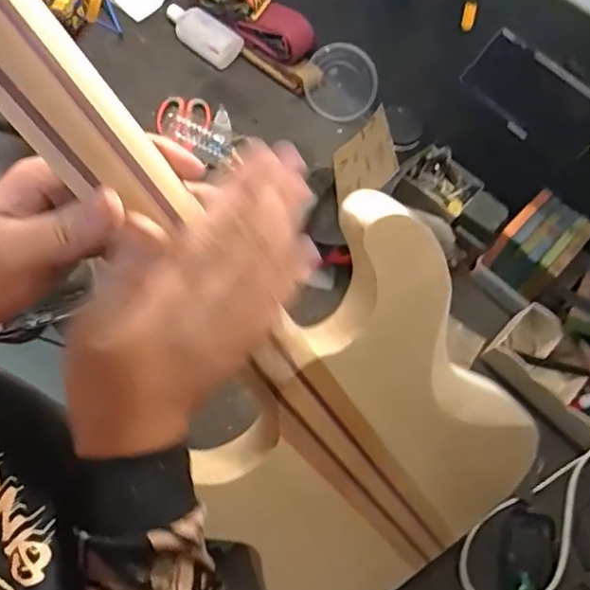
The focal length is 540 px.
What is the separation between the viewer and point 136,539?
11.21 inches

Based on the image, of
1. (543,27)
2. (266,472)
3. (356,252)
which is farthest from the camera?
(266,472)

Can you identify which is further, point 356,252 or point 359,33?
point 359,33

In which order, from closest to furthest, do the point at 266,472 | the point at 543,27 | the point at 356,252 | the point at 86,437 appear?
the point at 86,437
the point at 356,252
the point at 543,27
the point at 266,472

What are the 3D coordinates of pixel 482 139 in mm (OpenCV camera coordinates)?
(249, -207, 721)

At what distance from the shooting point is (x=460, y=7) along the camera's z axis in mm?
630

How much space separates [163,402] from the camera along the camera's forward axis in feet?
0.951

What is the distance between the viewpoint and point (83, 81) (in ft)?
0.824

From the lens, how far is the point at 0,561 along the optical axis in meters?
0.249

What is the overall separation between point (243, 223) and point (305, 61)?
65.8cm

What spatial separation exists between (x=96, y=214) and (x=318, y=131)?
69.0 centimetres

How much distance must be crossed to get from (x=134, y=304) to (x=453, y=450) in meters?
0.369

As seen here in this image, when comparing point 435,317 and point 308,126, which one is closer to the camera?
point 435,317

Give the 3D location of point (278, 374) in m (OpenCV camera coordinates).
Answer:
(-0.011, 0.053, 0.365)

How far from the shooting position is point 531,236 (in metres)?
0.694

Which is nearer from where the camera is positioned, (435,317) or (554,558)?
(435,317)

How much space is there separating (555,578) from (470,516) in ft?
0.425

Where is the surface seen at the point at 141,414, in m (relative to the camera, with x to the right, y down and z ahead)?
(-0.082, 0.064, 0.288)

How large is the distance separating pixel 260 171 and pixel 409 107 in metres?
0.549

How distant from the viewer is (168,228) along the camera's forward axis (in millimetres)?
277

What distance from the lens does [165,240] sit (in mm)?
277

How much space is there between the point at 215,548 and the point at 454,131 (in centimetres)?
83.2

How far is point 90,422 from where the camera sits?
0.944 ft
